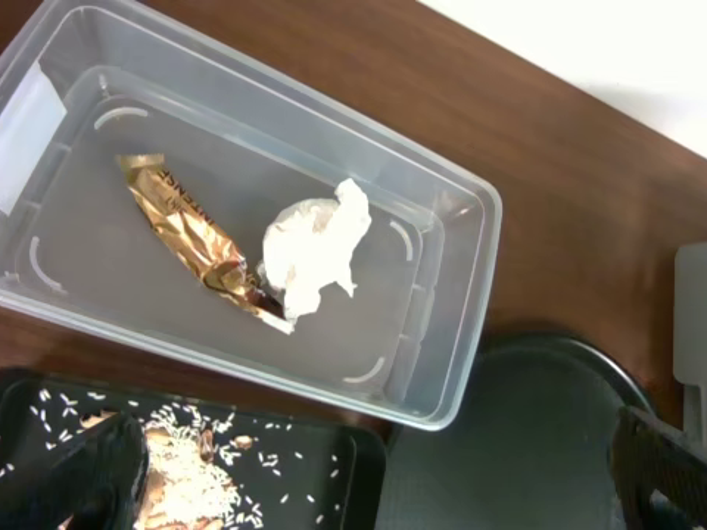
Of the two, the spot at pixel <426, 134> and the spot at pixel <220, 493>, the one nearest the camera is the spot at pixel <220, 493>.
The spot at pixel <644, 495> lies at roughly 0.081 m from the camera.
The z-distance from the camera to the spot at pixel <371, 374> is 0.404 m.
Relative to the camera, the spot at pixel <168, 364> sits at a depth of 0.357 m.
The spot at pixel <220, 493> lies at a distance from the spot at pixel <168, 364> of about 0.101 m.
